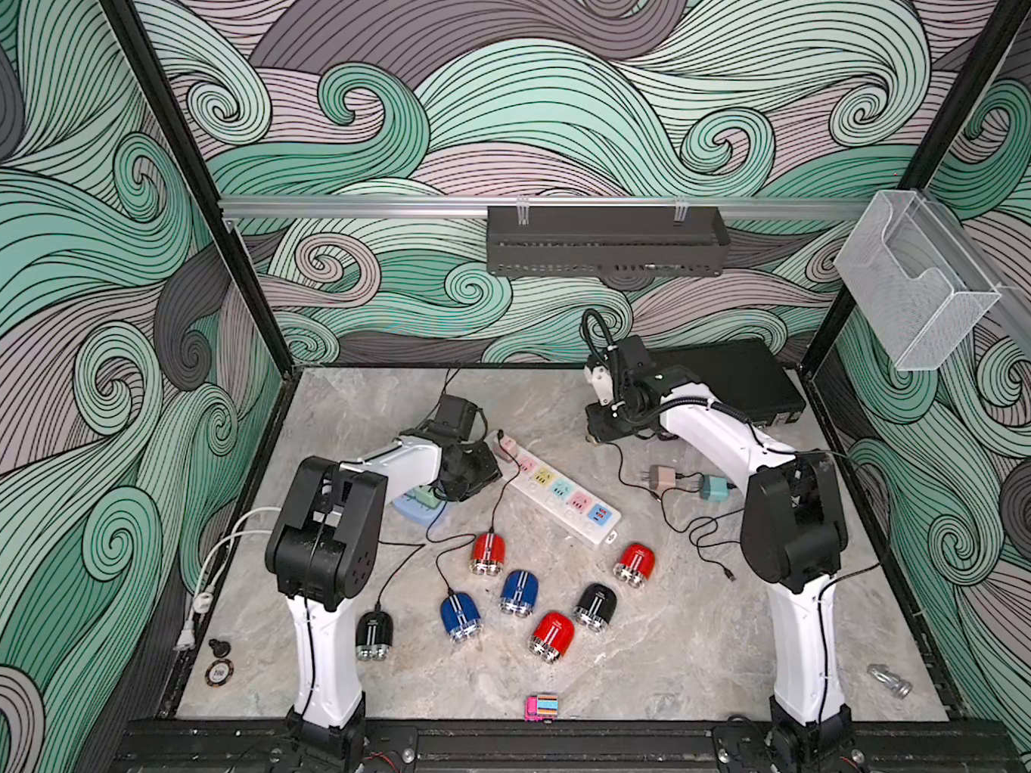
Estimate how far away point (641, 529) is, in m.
0.982
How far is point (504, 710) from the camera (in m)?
0.792
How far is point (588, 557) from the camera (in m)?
0.943
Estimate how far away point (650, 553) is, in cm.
92.1
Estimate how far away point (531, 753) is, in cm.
76.5
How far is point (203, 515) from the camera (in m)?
0.967
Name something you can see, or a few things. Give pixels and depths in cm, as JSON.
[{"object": "red shaver near strip", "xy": [489, 550], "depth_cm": 91.9}, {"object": "black shaver", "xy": [595, 603], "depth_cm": 86.0}, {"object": "pink striped small box", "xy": [537, 707], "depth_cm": 76.4}, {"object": "blue round power socket", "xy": [413, 510], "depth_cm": 97.2}, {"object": "red shaver front", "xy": [554, 634], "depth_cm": 82.9}, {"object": "black front mounting rail", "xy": [580, 755], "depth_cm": 76.2}]
